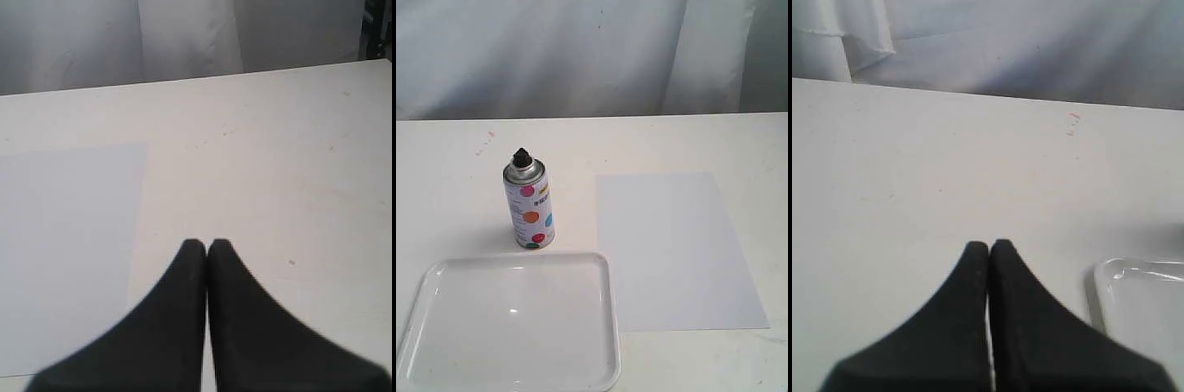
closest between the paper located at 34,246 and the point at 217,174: the paper located at 34,246
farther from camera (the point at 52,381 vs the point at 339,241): the point at 339,241
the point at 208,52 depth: 27.7 inches
